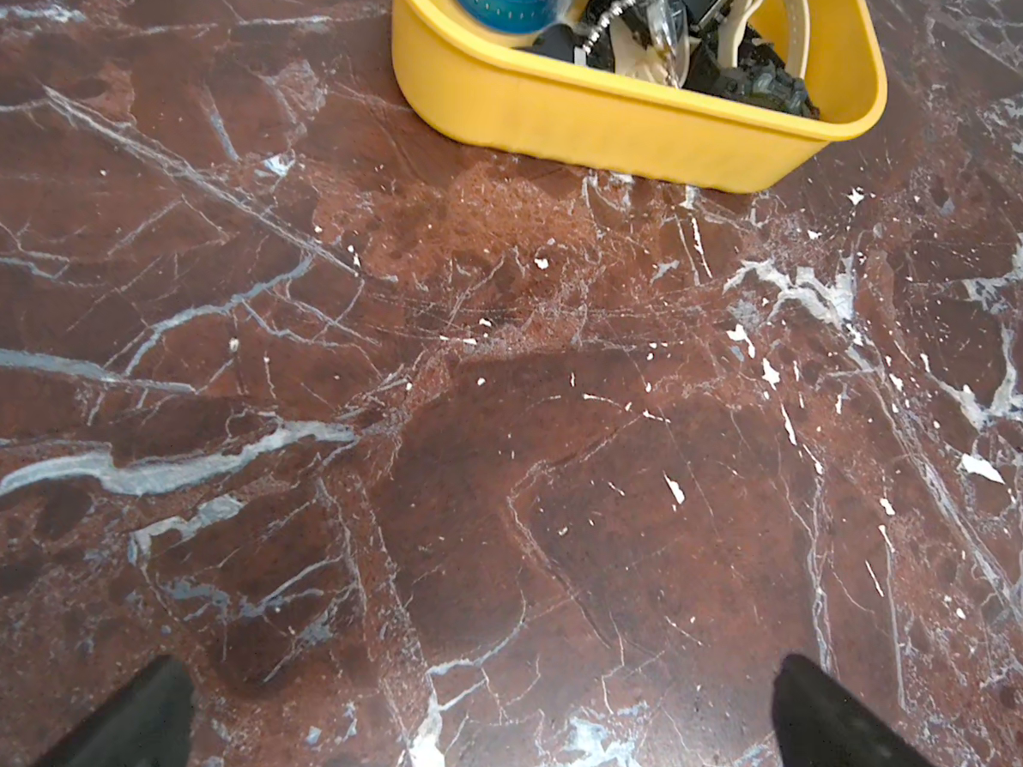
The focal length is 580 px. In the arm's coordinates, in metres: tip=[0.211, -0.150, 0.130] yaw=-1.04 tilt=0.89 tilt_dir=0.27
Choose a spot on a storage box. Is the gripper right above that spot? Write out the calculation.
Storage box: at (511, 99)
Going straight down, the gripper lands at: (385, 648)
Gap right in the picture ≈ 0.034 m
Gap up in the picture ≈ 0.196 m
Picture right, in the arm's axes = (cos(yaw), sin(yaw)) = (cos(-1.04), sin(-1.04)) = (0.506, -0.862)
Picture up, in the arm's axes = (-sin(yaw), cos(yaw)) = (0.862, 0.506)
Move = gap right · picture right + gap up · picture up = 0.034 · (0.506, -0.862) + 0.196 · (0.862, 0.506) = (0.186, 0.070) m
Target = tip + move = (0.211, -0.150) + (0.186, 0.070) = (0.397, -0.080) m
Length of the move = √(0.186² + 0.070²) = 0.199 m
Lined up (within 0.02 m)? 0.199 ≥ 0.02, so no
